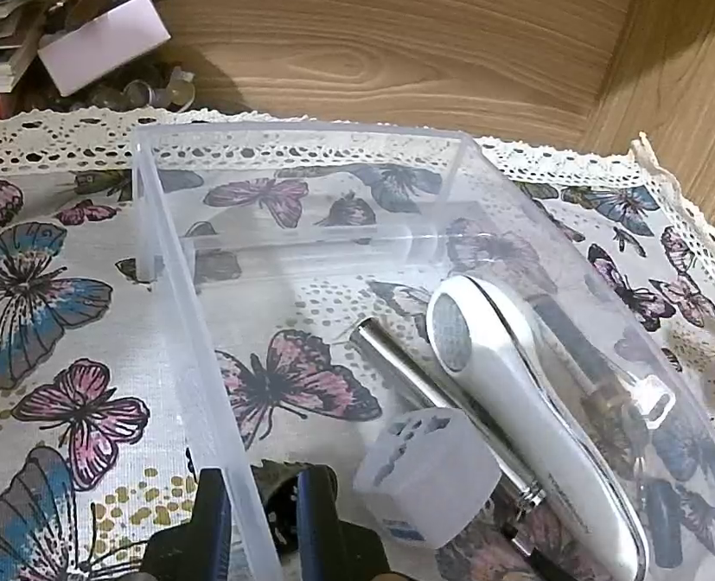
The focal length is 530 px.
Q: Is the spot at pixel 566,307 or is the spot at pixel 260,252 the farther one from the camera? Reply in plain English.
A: Probably the spot at pixel 260,252.
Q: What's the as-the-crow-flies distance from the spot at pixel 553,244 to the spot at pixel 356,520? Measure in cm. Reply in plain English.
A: 13.8 cm or so.
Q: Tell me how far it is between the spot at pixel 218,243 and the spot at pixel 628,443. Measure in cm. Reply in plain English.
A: The distance is about 20.6 cm.
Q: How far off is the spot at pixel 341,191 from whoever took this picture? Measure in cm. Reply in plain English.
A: Approximately 25.3 cm.
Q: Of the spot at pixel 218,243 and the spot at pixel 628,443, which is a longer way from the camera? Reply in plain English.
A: The spot at pixel 218,243.
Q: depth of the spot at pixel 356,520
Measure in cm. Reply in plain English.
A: The camera is 17.1 cm from the spot at pixel 356,520.
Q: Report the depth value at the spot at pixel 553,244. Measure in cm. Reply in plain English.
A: Close to 21.8 cm.
